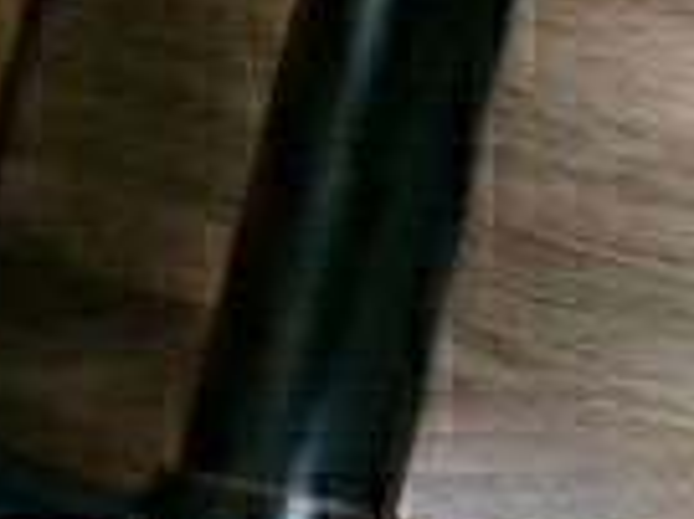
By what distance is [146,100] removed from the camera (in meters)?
0.22

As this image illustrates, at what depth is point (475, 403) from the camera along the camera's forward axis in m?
0.21

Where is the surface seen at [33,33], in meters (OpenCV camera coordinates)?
(-0.044, -0.032, 0.225)

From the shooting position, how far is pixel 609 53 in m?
0.23

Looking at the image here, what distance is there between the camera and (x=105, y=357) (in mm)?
217

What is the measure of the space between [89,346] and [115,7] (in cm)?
4.9

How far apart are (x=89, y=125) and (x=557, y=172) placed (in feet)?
0.22

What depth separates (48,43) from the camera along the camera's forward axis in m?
0.23

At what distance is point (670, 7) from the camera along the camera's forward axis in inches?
8.92

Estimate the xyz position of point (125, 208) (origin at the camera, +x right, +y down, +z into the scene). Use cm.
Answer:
(-3.1, -0.7, 22.1)

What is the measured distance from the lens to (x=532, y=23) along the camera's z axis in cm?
22.4

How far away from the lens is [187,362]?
0.714 ft

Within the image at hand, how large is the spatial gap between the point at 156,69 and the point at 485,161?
48 mm

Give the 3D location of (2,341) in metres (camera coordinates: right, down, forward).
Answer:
(-0.047, 0.011, 0.216)

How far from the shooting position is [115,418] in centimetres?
21.6
